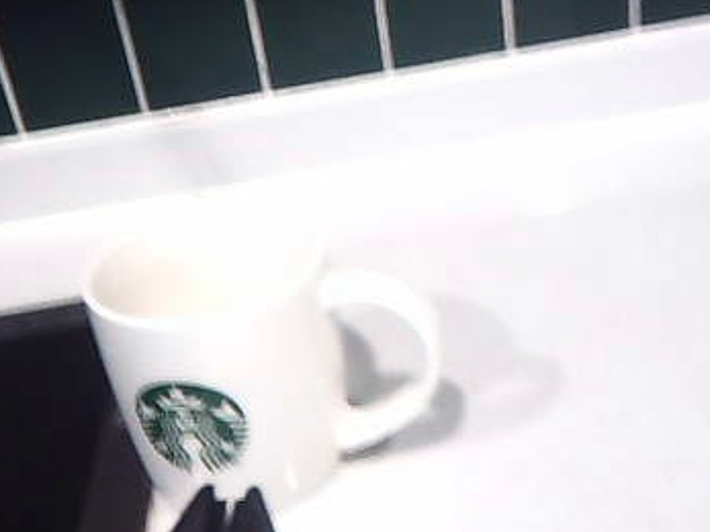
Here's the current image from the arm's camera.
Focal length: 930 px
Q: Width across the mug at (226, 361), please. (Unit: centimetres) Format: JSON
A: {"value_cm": 10.8}
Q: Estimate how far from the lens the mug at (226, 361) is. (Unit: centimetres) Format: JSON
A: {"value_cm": 29.9}
